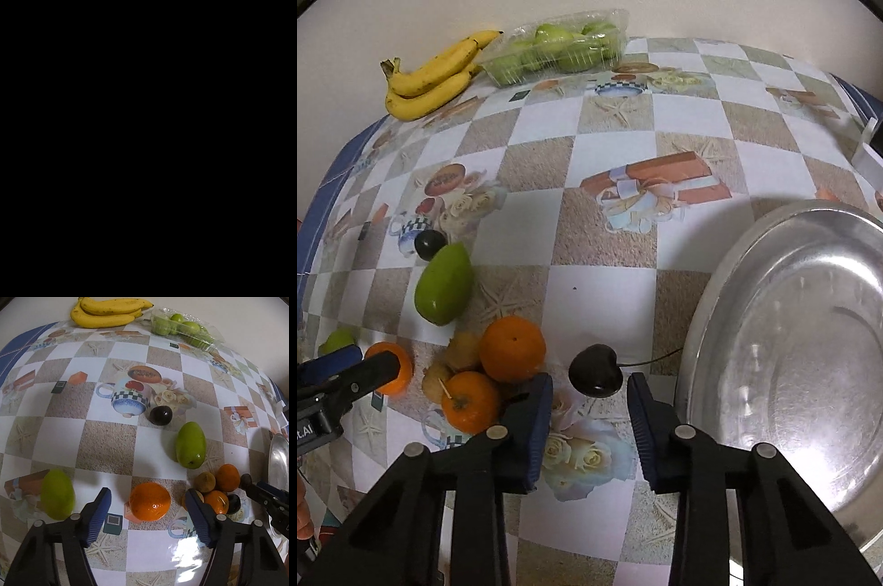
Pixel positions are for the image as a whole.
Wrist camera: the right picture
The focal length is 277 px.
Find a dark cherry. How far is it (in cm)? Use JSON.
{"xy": [595, 369], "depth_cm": 13.5}
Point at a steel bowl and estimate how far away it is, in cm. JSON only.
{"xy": [813, 360], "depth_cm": 12.5}
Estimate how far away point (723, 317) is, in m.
0.126
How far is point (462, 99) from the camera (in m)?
0.283
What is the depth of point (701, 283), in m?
0.153
